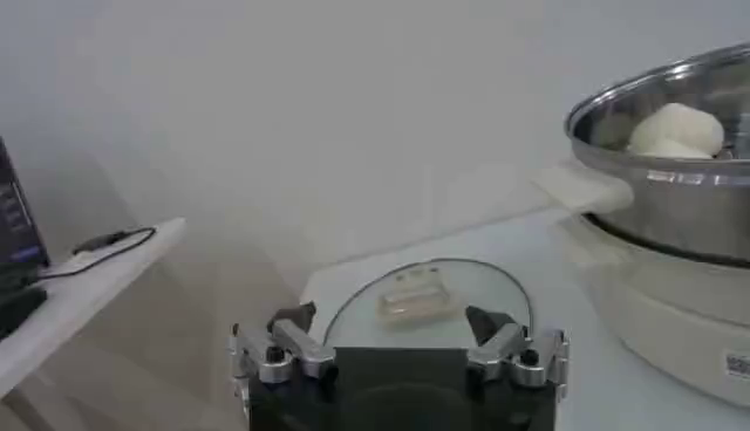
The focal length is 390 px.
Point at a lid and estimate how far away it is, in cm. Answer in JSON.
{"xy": [404, 312], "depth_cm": 51.4}
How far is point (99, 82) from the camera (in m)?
0.68
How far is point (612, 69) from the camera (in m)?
0.57
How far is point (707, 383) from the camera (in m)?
0.31
